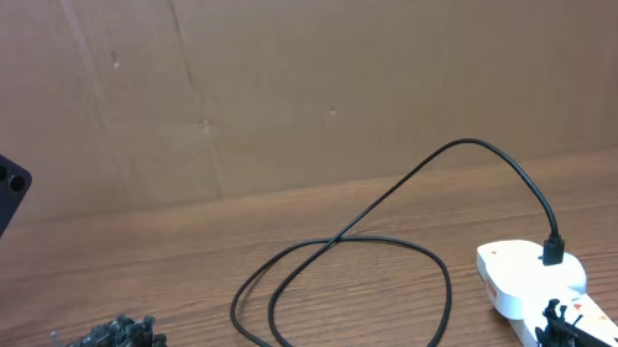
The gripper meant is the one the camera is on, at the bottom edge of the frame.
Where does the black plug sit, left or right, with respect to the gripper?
I'd say right.

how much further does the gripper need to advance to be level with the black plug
Approx. 7.2 inches.

